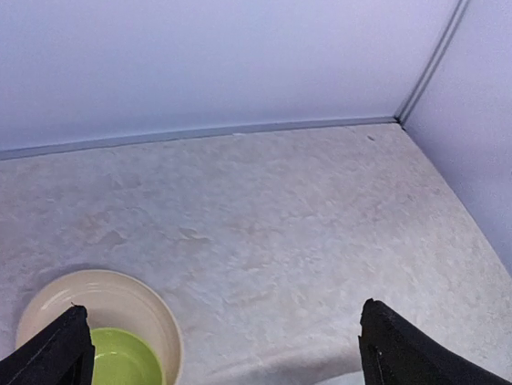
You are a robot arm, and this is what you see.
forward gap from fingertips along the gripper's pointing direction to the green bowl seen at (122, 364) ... 0.117 m.
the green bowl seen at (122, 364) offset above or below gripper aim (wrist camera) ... Down: 0.253 m.
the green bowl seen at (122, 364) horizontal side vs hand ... Left.
